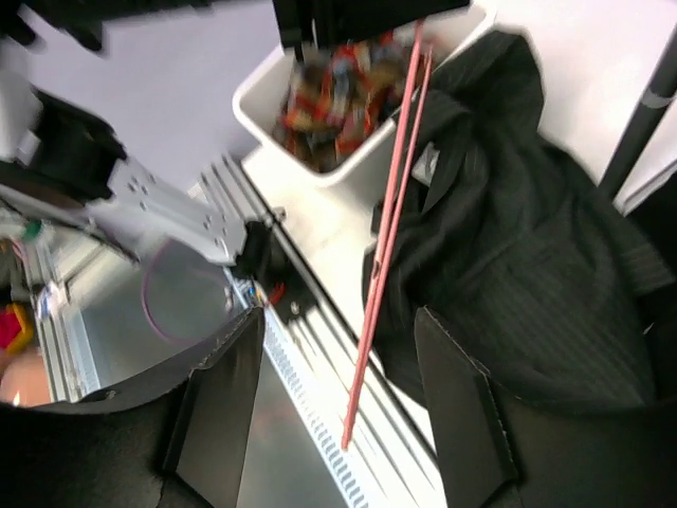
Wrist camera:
Distance of point x=328, y=471 from the lens? (Unit: cm)
57.9 cm
Report the depth value at point x=460, y=58. (Unit: cm)
52.8 cm
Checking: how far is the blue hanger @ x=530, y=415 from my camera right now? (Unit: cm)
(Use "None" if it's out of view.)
None
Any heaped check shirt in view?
no
Point to any container. (Use "None" if it's out of view.)
x=349, y=159
